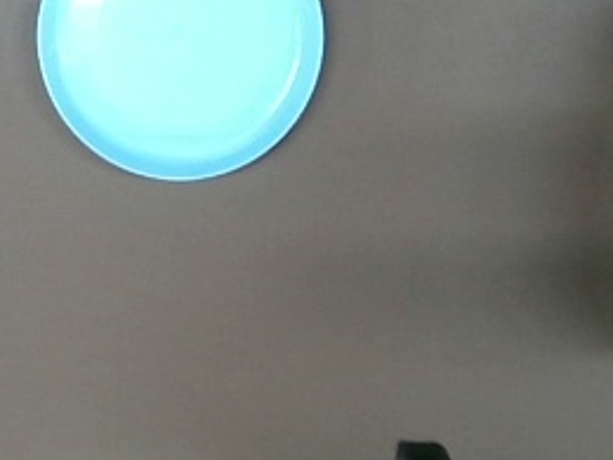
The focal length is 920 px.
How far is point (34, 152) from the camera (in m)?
0.626
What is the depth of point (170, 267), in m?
0.632
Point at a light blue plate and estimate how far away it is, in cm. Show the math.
Pixel: (182, 36)
Opposite edges: (38, 36), (321, 36)
Size in pixels = 321 - 38 = 283 px
Real size ≈ 18.5 cm
Depth = focal length × real size / size in pixels = 920 × 18.5 / 283 = 60.1 cm
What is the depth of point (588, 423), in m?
0.634
